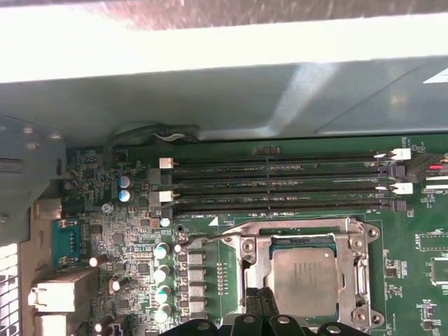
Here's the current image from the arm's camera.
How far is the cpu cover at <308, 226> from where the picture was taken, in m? 0.179 meters
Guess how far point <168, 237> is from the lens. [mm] 185 millimeters
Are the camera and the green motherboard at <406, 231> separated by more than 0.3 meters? nope
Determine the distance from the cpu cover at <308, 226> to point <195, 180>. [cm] 7.9 centimeters
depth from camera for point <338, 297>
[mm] 171 millimeters
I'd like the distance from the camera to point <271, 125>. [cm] 16.0 centimeters
